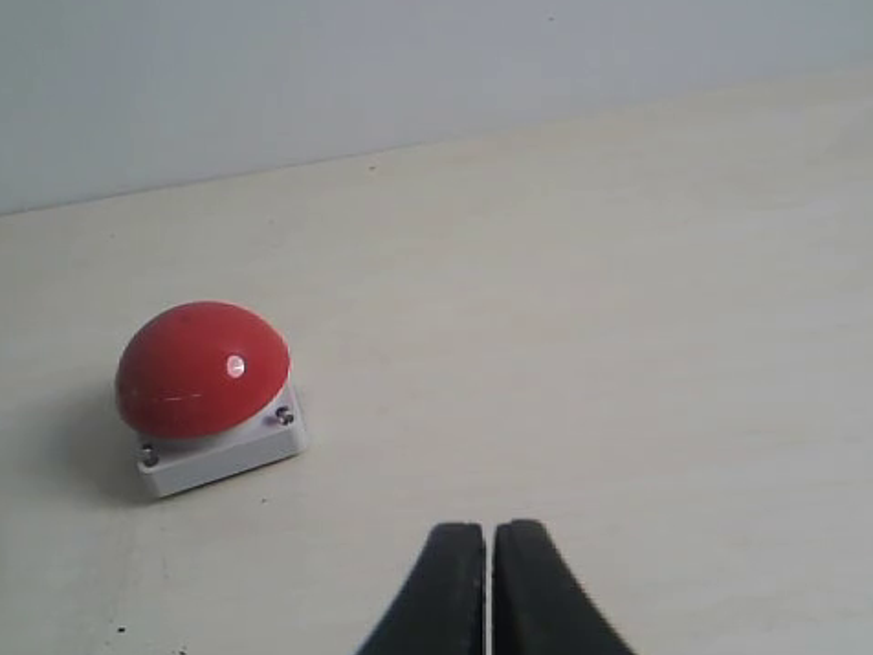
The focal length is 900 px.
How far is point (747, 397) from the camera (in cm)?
46.7
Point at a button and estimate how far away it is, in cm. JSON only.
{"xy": [200, 369], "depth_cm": 44.5}
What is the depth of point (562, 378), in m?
0.496
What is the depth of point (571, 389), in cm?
48.9
